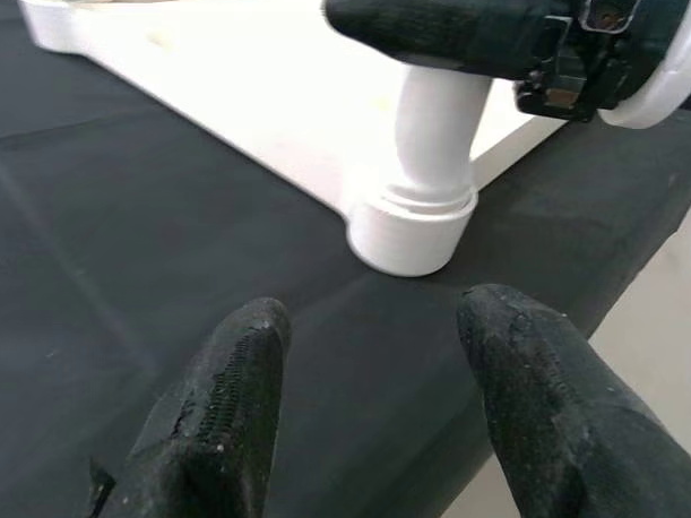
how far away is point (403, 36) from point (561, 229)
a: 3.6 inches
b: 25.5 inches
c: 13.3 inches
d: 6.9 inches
d

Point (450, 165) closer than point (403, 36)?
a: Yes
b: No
b

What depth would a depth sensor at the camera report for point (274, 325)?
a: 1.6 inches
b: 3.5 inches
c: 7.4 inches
b

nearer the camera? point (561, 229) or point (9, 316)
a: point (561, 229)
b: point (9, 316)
b

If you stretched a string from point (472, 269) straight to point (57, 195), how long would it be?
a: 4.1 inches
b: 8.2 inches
b

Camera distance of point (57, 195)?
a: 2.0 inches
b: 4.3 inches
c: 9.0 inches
c

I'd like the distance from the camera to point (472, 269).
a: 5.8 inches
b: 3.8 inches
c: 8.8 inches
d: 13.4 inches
c

